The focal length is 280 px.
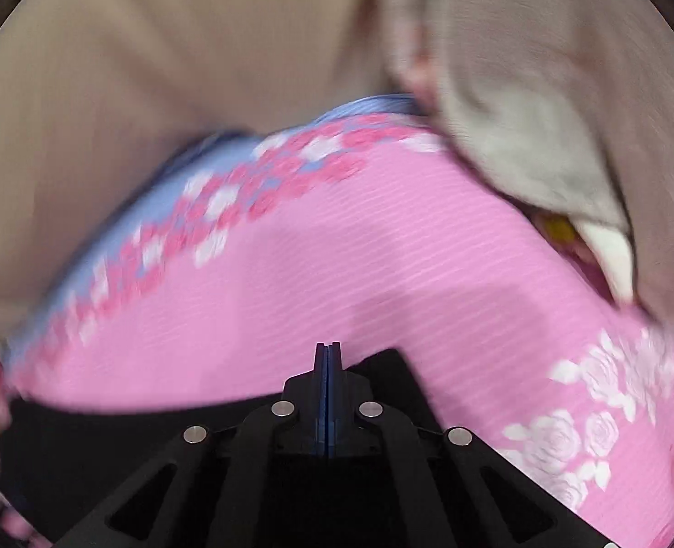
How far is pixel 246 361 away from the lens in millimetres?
131

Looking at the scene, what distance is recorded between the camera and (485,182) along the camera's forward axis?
15.3 centimetres

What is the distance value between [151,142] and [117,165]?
0.174 feet

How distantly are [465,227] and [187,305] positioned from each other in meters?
0.177

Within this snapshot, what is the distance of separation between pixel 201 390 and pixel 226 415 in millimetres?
24

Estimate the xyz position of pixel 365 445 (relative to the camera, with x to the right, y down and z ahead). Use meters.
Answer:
(0.008, 0.045, 0.065)

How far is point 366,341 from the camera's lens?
4.66 inches

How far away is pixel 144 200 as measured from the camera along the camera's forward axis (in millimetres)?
309

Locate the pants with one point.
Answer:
(105, 433)

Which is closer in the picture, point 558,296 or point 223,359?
point 558,296

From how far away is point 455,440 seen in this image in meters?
0.062

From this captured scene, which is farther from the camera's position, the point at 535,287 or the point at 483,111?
the point at 483,111

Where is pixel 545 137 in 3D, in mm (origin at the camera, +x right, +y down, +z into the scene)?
(125, -83, 121)

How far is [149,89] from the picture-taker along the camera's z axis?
0.651ft

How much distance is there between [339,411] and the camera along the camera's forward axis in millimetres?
78

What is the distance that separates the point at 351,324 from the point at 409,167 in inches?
4.57

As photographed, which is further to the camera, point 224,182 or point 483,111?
point 224,182

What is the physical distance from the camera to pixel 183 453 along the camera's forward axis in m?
0.055
